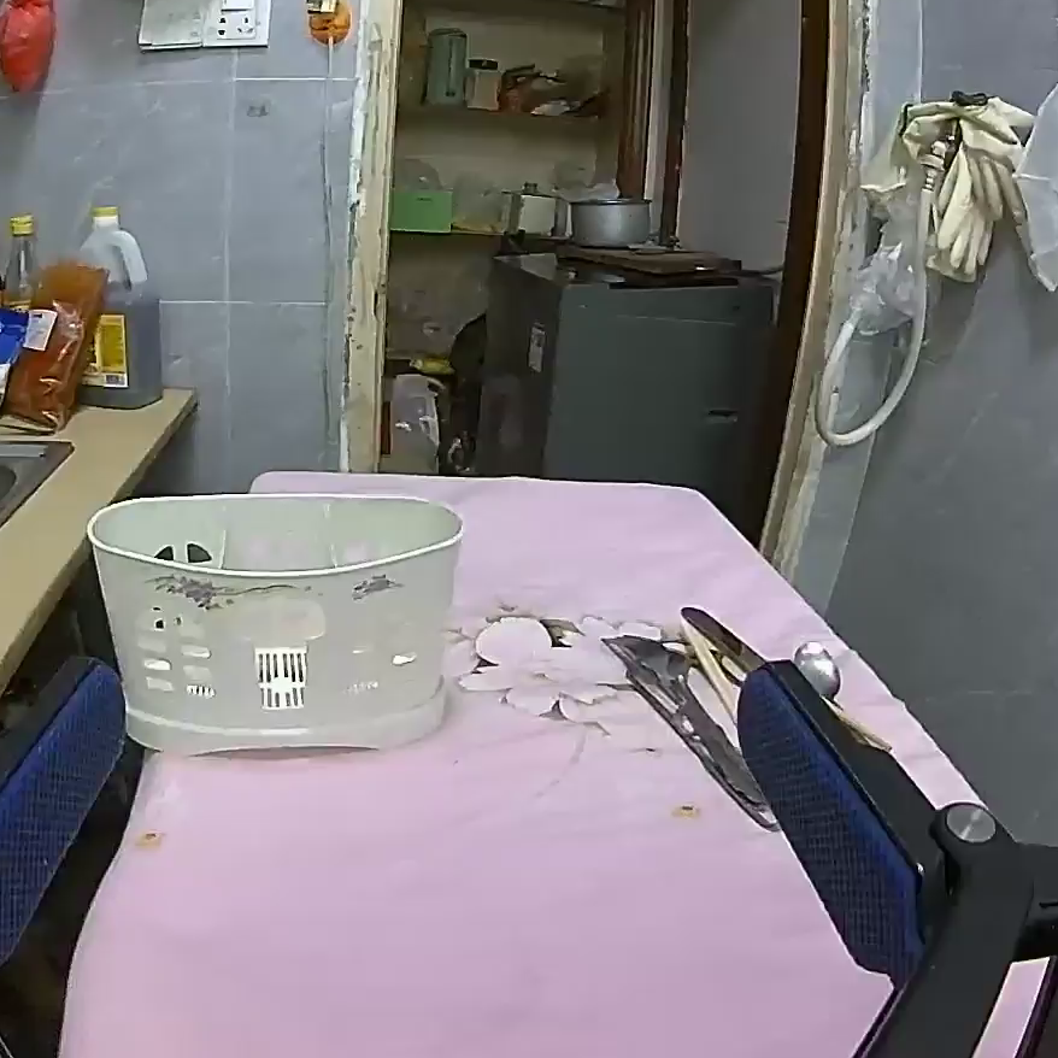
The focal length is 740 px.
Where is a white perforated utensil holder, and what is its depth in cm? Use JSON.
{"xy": [259, 617], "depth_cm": 33.3}
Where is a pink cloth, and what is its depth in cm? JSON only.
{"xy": [506, 944], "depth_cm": 26.6}
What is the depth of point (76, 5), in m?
0.769
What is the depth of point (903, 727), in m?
0.390
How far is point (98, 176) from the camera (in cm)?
85.9
